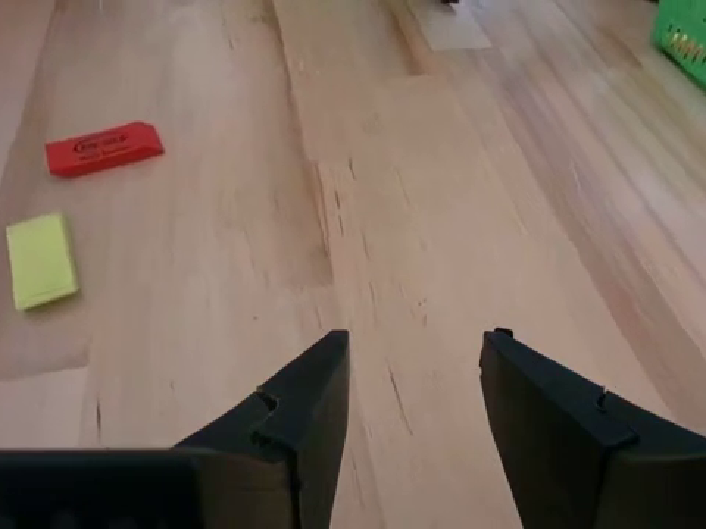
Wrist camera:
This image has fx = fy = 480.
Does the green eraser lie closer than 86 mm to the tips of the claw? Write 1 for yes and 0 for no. 0
